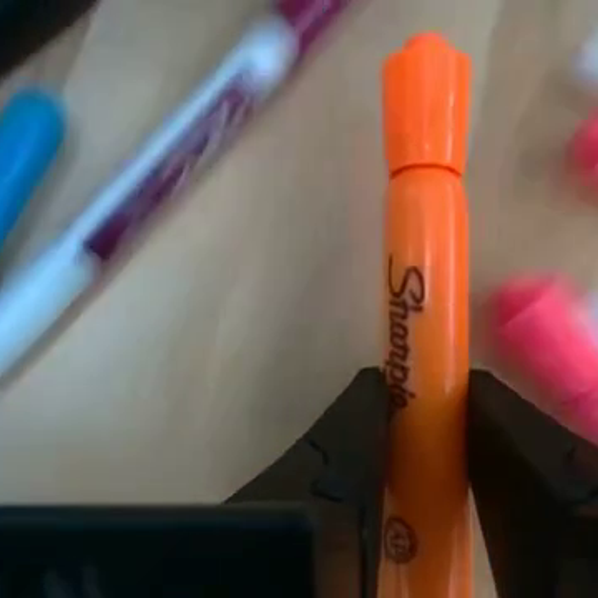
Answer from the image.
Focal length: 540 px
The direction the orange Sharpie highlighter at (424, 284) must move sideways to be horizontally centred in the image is left.
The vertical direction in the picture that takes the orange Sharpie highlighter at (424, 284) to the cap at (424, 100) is up.
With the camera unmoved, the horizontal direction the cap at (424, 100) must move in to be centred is left.
